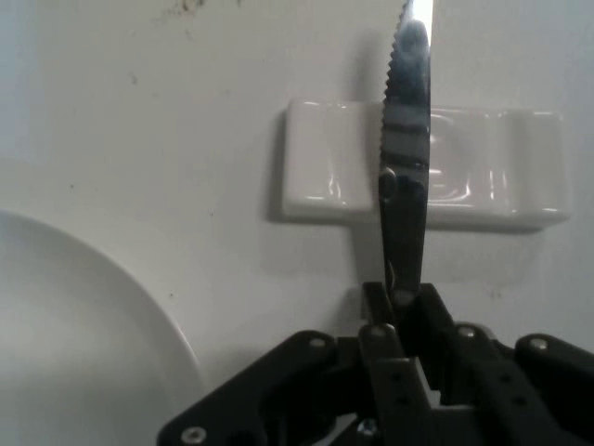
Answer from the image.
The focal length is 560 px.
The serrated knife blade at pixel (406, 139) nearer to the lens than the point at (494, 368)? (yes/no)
no
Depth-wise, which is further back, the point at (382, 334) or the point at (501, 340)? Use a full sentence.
Between the point at (382, 334) and the point at (501, 340), the greater distance from the camera belongs to the point at (501, 340).
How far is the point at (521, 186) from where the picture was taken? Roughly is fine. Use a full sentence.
The point at (521, 186) lies at roughly 0.20 metres from the camera.
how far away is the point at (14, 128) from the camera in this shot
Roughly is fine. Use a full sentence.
In camera coordinates, the point at (14, 128) has a depth of 0.21 metres.
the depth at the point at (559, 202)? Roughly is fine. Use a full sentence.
The distance between the lens and the point at (559, 202) is 0.20 metres.
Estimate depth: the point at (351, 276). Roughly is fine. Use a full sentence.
Looking through the camera, the point at (351, 276) is about 0.21 metres away.
